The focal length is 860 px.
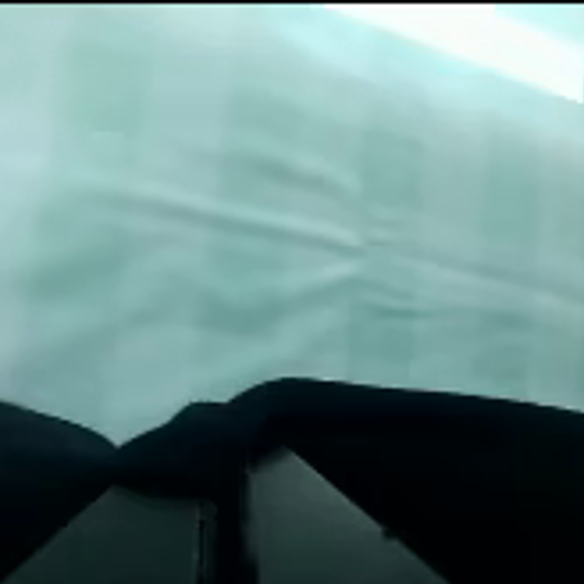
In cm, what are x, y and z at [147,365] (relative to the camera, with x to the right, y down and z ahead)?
(-6.1, 3.1, 35.9)

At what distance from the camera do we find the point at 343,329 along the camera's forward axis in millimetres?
409

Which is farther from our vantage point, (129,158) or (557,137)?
(557,137)

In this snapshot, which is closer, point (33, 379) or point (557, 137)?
point (33, 379)

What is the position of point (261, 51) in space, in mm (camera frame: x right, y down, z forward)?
(-15, -116, 417)

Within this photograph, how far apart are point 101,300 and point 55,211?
4.1 centimetres

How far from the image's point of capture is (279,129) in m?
0.412

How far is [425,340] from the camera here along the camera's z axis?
432mm

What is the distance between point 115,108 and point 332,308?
0.135 meters

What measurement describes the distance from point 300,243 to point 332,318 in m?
0.039

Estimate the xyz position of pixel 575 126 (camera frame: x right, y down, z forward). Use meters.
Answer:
(0.163, -0.096, 0.508)

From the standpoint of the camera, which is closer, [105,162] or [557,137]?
[105,162]

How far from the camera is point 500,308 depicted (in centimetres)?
45.8

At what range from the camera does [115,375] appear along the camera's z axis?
1.151 feet

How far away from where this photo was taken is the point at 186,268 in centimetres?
37.6

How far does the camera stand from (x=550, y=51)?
503 millimetres

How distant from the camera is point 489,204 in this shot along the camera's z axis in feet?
1.532

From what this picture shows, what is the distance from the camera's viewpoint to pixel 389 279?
42.8cm

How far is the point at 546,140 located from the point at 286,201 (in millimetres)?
176

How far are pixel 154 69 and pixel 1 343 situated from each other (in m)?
0.144

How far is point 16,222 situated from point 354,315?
16.4 centimetres
